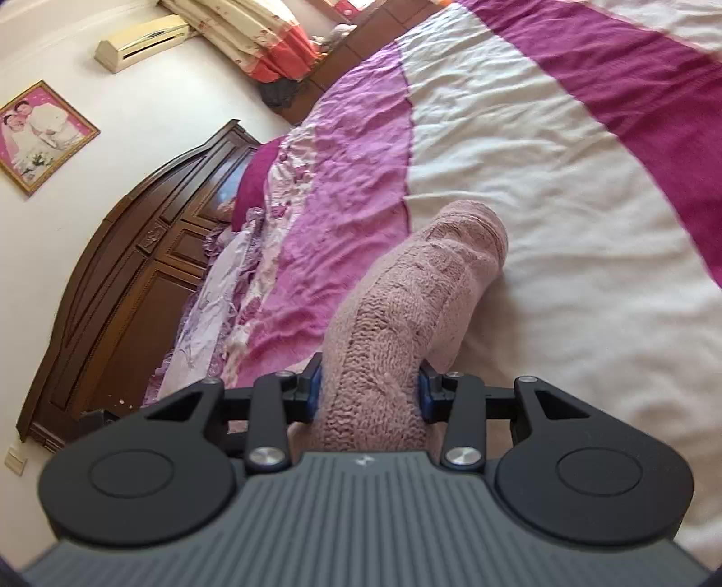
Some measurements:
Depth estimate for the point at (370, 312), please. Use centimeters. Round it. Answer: I'd estimate 13 cm.
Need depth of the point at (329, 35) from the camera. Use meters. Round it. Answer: Close to 2.09 m.
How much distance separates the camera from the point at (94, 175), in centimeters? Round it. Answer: Close to 121 cm.
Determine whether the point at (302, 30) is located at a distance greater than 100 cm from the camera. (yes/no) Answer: Yes
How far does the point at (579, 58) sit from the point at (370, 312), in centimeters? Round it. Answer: 48 cm
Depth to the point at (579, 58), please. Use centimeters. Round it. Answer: Estimated at 32 cm.
